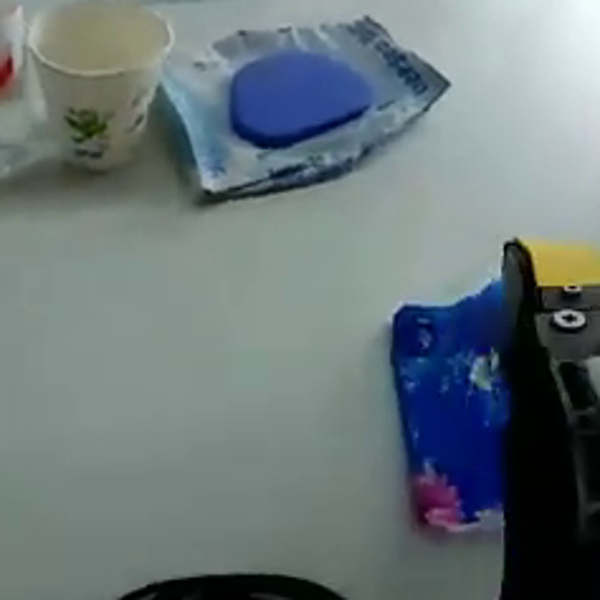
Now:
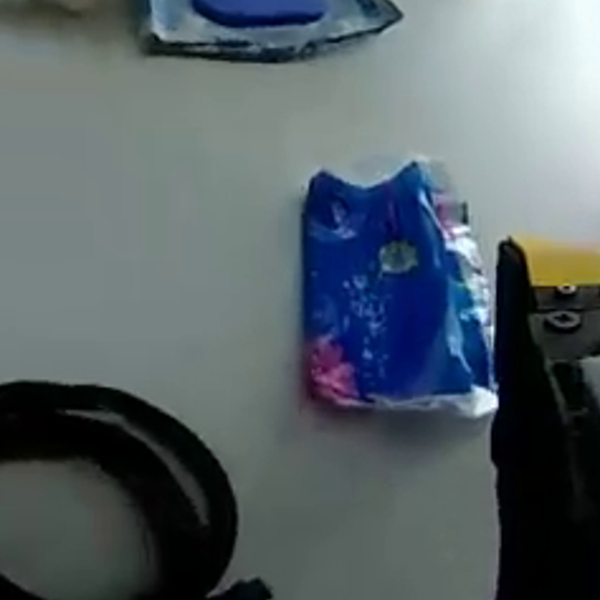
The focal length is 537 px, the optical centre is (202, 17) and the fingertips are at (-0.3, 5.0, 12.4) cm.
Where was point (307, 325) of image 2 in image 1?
[411, 459]
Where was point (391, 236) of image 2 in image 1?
[479, 350]
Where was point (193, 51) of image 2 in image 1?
[247, 193]
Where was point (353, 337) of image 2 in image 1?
[456, 461]
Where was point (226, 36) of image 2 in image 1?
[278, 164]
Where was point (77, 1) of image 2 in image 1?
[111, 159]
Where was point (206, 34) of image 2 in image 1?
[258, 168]
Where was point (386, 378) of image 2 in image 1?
[490, 493]
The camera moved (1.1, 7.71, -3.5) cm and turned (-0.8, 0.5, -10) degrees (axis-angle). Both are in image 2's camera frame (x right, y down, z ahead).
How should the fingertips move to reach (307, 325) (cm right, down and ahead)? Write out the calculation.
In image 1: (411, 459)
Lens distortion: too large to triangulate
Estimated depth ~ 20.4 cm
Right of the camera ~ 4.6 cm
Down from the camera ~ 13.5 cm
From the fingertips = (right, down, depth) - fingertips = (4.6, 13.5, 20.4) - (-0.3, 5.0, 12.4) = (4.9, 8.5, 8.0) cm
If I closed now, would that point be between the fingertips? no
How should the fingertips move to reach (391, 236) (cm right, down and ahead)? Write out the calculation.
In image 1: (479, 350)
Lens distortion: too large to triangulate
Estimated depth ~ 24.2 cm
Right of the camera ~ 9.5 cm
Down from the camera ~ 11.0 cm
From the fingertips = (right, down, depth) - fingertips = (9.5, 11.0, 24.2) - (-0.3, 5.0, 12.4) = (9.8, 6.0, 11.8) cm
If I closed now, would that point be between the fingertips? no
